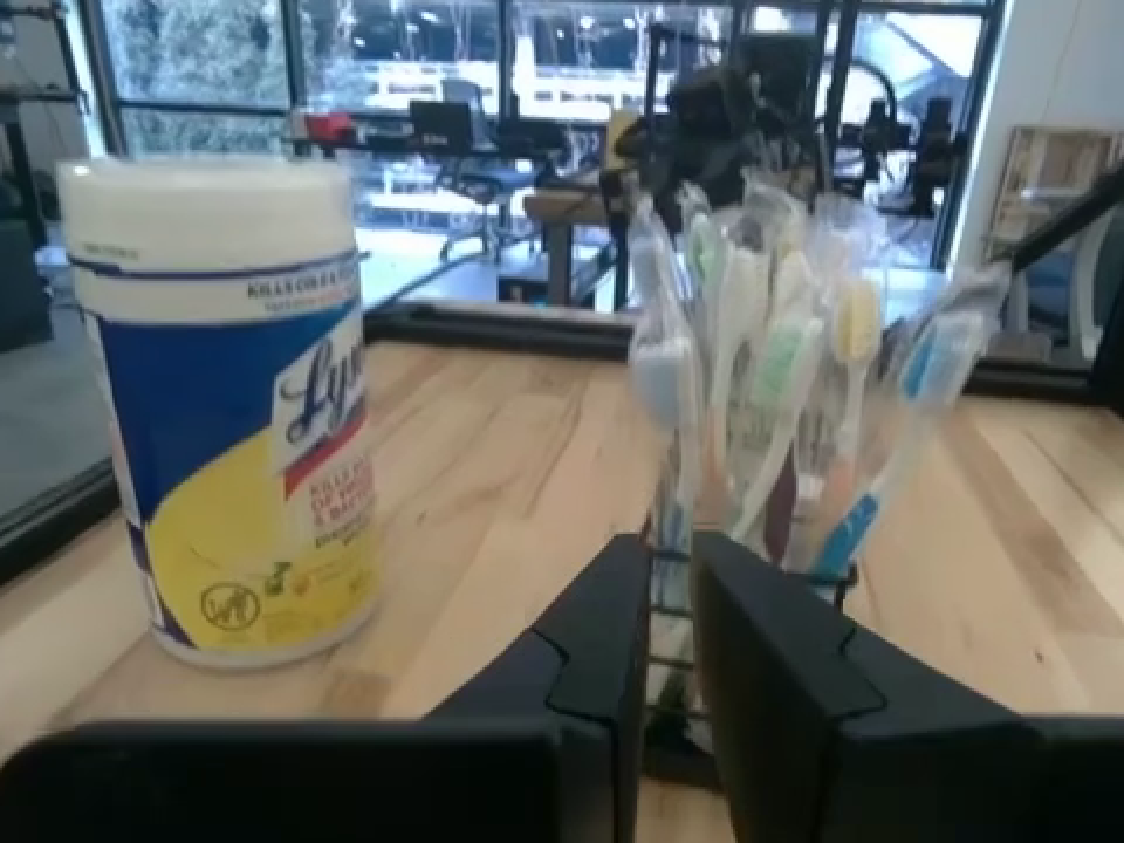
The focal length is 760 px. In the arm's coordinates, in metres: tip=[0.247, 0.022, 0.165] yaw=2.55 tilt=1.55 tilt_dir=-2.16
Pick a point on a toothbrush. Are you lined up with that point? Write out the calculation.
Toothbrush: at (951, 347)
Spot straight below the gripper: below the picture
Error right in the picture ≈ 0.088 m
Error up in the picture ≈ 0.112 m
Picture right, in the arm's axes = (cos(yaw), sin(yaw)) = (cos(2.55), sin(2.55)) = (-0.830, 0.558)
Picture up, in the arm's axes = (-sin(yaw), cos(yaw)) = (-0.558, -0.830)
Move = error right × picture right + error up × picture up = 0.088 × (-0.830, 0.558) + 0.112 × (-0.558, -0.830) = (-0.136, -0.044) m
New position = tip + move = (0.247, 0.022) + (-0.136, -0.044) = (0.111, -0.022) m
Length of the move = √((-0.136)² + (-0.044)²) = 0.143 m
Lined up (within 0.02 m)? 0.143 ≥ 0.02, so no
